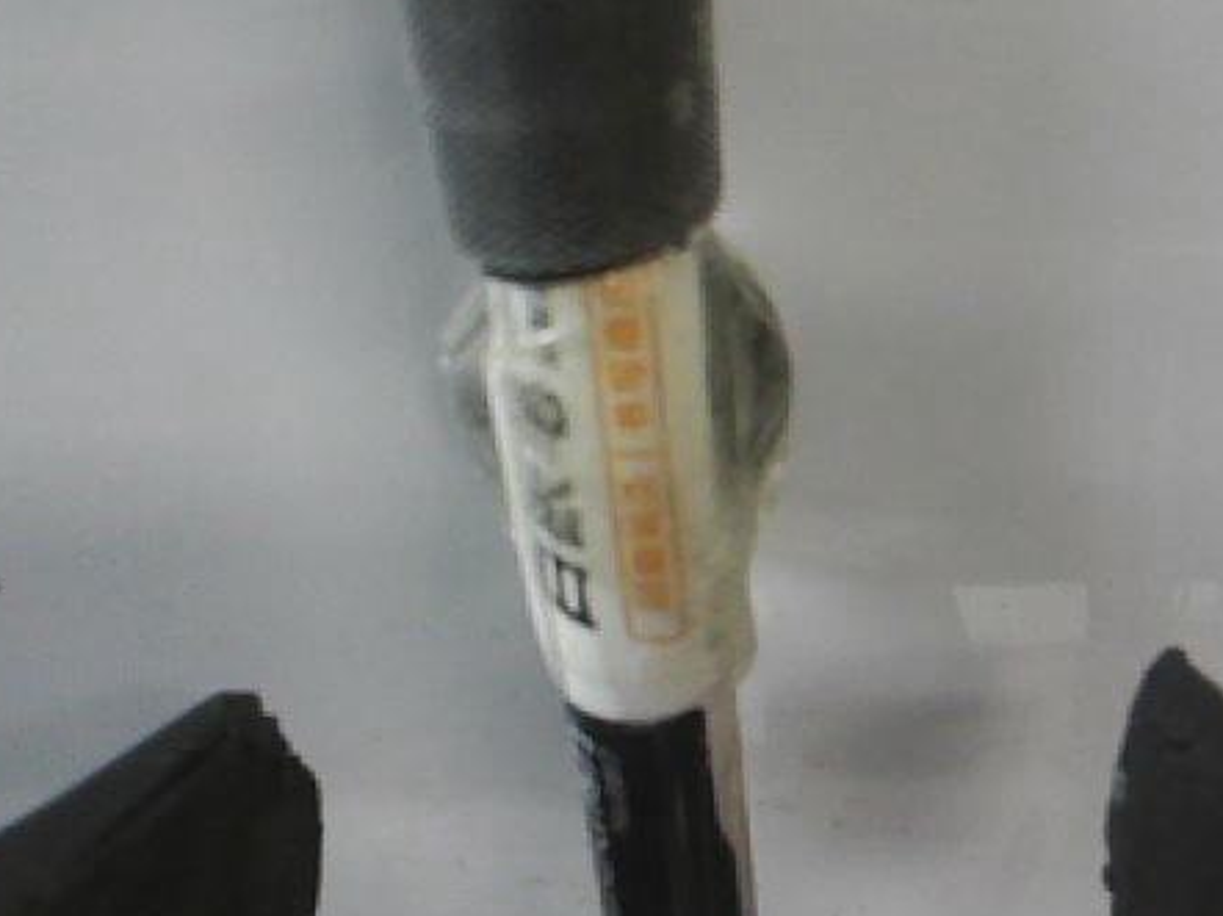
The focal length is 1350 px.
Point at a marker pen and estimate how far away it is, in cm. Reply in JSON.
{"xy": [618, 355], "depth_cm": 9.7}
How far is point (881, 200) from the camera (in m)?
0.118
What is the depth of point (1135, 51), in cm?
11.3
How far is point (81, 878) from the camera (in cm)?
8.1
